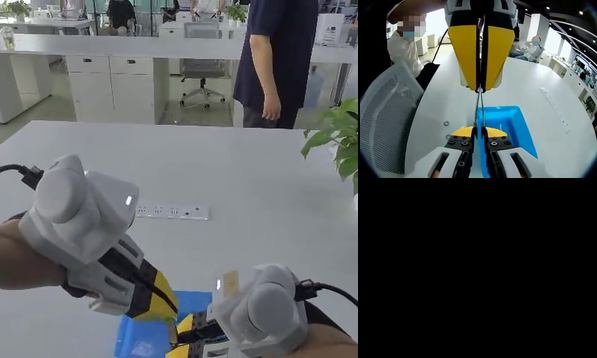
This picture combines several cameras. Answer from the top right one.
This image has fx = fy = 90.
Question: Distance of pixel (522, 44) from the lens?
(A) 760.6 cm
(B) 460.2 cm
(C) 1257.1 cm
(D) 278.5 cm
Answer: (D)

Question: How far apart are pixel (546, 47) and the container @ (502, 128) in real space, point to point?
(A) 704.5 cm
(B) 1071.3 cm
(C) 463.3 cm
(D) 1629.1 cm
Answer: (C)

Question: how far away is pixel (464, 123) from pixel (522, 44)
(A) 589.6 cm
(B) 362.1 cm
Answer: (B)

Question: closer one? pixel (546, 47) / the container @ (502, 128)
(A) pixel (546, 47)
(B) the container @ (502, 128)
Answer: (B)

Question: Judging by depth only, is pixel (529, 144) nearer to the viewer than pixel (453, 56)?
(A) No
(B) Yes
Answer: (B)

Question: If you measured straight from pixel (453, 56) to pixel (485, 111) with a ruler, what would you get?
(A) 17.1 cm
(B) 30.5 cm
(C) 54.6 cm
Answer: (C)

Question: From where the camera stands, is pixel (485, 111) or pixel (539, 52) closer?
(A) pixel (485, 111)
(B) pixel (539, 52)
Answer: (A)

